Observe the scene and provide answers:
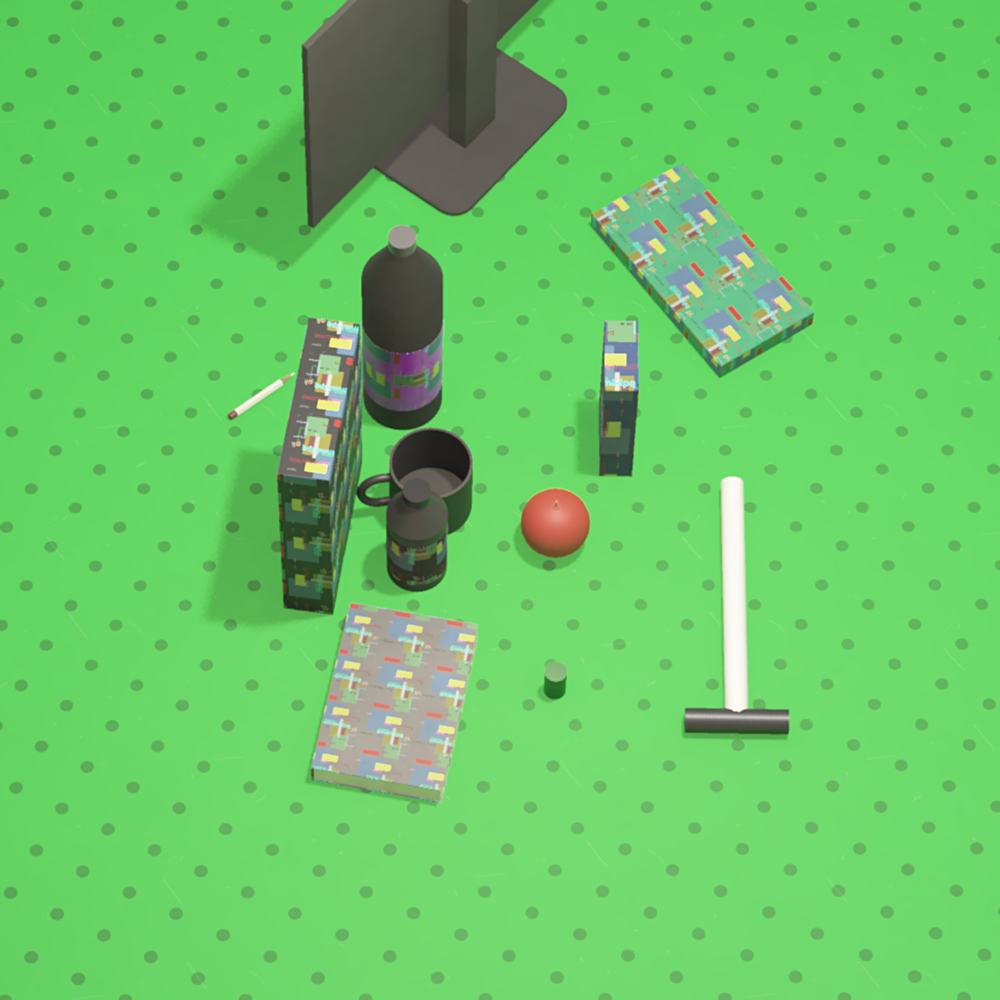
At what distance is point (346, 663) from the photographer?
4793 millimetres

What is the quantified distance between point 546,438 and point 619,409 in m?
0.16

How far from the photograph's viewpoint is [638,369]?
4.82 metres

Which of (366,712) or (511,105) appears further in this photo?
(511,105)

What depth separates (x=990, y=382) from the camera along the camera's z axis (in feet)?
16.48

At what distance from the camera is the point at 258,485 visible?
4939 mm

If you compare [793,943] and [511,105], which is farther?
[511,105]

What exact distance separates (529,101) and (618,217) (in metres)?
0.20

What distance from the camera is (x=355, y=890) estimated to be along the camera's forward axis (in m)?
4.68

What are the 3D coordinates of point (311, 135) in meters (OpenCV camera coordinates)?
(-0.203, -0.392, 4.856)

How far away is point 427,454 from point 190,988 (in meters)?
0.67

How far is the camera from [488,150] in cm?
516.6

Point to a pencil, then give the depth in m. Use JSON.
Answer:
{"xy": [258, 397], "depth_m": 4.990}

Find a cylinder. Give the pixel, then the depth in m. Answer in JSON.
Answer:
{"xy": [555, 680], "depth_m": 4.773}

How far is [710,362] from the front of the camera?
5020 mm

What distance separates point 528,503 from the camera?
486.9 cm

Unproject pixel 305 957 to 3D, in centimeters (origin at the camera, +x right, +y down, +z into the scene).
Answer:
(-20.0, 47.0, 464.5)

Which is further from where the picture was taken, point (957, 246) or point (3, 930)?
point (957, 246)

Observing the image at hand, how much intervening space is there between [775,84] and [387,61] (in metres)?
0.55
